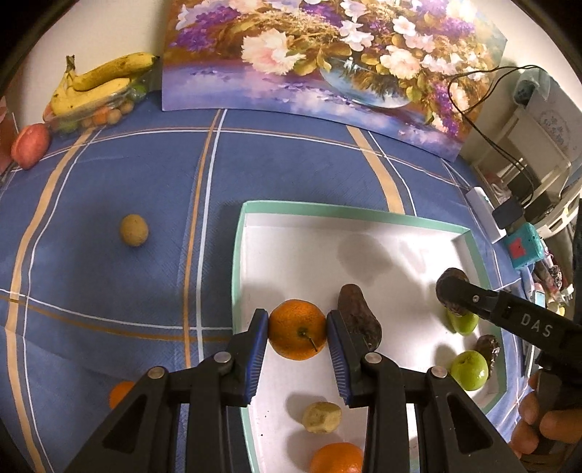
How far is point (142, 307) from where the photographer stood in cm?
13.3

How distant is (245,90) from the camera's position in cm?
24.5

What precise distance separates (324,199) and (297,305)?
129mm

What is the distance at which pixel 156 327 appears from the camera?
13.1cm

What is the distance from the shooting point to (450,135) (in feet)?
1.08

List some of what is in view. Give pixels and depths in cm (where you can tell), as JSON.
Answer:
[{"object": "tray", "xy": [238, 269], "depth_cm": 14.0}, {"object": "blue cloth", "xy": [108, 189], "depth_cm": 16.1}, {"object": "small dark wrinkled fruit", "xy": [487, 349]}, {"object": "orange", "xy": [120, 392]}]

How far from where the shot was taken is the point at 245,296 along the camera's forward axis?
156 mm

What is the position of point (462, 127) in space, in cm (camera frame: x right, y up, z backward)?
(35.4, 27.2, -31.1)

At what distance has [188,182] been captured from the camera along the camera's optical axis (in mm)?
187

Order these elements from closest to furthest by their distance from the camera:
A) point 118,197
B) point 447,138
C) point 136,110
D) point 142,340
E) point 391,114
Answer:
point 142,340, point 118,197, point 136,110, point 391,114, point 447,138

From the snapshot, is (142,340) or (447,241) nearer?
(142,340)

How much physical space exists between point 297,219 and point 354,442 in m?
0.19

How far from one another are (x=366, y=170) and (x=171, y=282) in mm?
246

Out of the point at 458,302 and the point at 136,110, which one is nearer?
the point at 458,302

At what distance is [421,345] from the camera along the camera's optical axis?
0.565 feet

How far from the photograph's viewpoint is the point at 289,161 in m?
0.23

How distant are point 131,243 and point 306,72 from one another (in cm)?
30.2

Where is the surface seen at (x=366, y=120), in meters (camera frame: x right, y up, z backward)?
(0.120, 0.225, -0.307)
